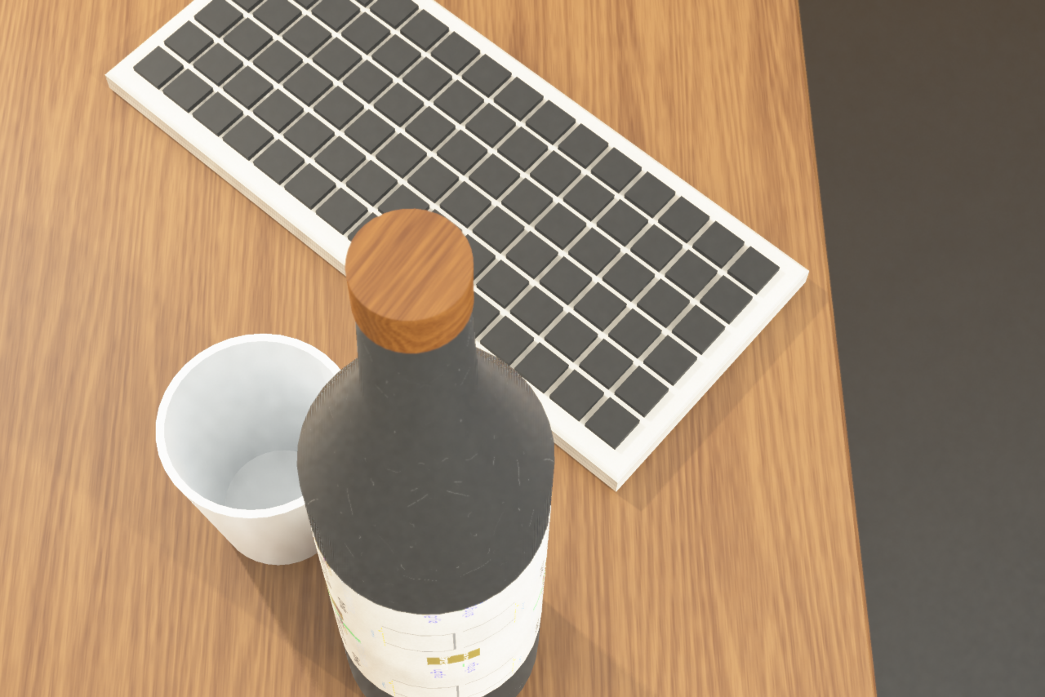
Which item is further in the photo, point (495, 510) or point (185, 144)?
point (185, 144)

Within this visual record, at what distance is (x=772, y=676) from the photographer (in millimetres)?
659

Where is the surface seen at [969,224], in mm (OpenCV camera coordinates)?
(462, -129, 1743)

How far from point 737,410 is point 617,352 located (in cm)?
5.7

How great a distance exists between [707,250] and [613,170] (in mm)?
56

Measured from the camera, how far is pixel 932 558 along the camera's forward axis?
1581 mm

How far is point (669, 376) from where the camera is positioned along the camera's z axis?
696 millimetres

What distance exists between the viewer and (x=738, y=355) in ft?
2.351

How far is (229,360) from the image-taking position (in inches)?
24.89

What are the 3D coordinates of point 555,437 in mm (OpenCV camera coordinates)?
(14, 36, 693)

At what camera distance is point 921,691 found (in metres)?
1.525

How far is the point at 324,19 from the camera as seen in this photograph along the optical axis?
2.538 ft

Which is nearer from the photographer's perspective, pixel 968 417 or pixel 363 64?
pixel 363 64

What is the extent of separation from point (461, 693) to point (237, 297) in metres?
0.219

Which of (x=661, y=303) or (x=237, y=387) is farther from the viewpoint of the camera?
(x=661, y=303)

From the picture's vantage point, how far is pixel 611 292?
0.713 metres

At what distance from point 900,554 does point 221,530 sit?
1.060m
